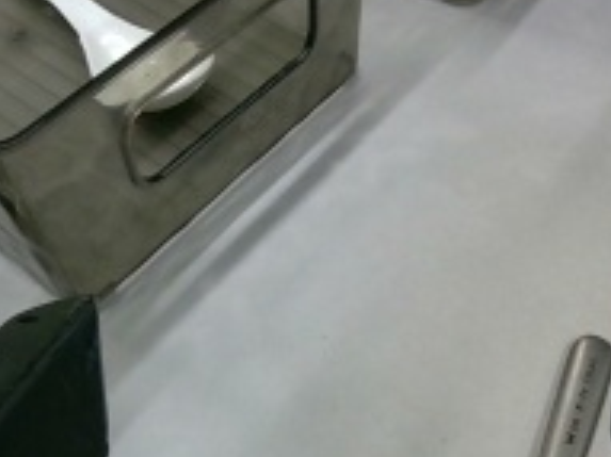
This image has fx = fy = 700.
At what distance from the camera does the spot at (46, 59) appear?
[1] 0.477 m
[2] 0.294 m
[2] 0.294 m

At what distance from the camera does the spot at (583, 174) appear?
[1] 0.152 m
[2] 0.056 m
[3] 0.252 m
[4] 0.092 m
[3] 0.252 m

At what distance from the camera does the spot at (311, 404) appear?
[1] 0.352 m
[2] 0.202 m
[2] 0.202 m

